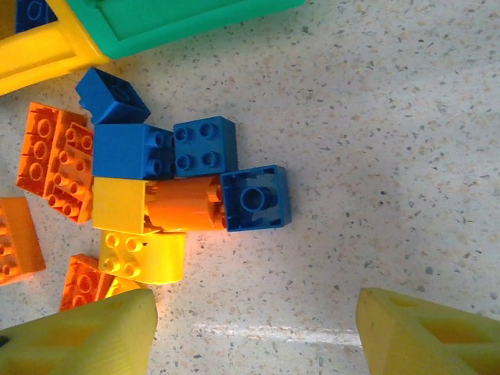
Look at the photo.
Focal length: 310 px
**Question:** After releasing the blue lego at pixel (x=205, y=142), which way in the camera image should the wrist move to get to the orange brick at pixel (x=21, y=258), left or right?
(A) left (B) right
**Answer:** (A) left

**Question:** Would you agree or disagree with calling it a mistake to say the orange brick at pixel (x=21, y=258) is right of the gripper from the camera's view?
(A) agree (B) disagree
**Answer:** (A) agree

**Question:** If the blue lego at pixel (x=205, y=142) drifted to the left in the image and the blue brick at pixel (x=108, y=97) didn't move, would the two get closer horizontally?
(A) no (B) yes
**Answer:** (B) yes

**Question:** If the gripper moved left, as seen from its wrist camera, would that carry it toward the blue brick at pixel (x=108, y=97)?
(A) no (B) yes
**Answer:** (B) yes

